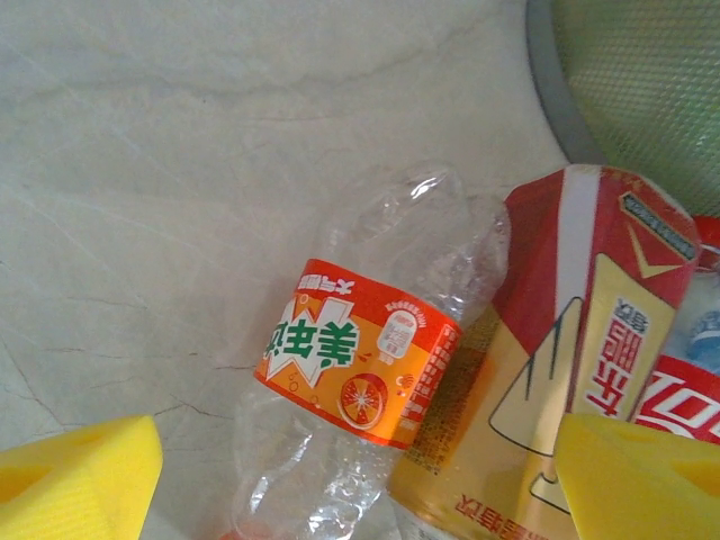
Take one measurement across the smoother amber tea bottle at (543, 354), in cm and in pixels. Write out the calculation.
True size ≈ 5.1 cm
Opposite edges: (490, 332), (639, 395)
Apparent size = √((639 − 490)² + (395 − 332)²) = 162 px
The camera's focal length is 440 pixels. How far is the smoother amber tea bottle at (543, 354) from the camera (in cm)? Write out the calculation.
Depth = focal length × true size ÷ apparent size = 440 × 5.1 ÷ 162 = 13.9 cm
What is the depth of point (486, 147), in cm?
21.4
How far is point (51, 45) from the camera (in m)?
0.152
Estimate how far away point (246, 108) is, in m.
0.174
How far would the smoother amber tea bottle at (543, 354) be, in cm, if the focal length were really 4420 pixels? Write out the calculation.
Depth = focal length × true size ÷ apparent size = 4420 × 5.1 ÷ 162 = 139.1 cm
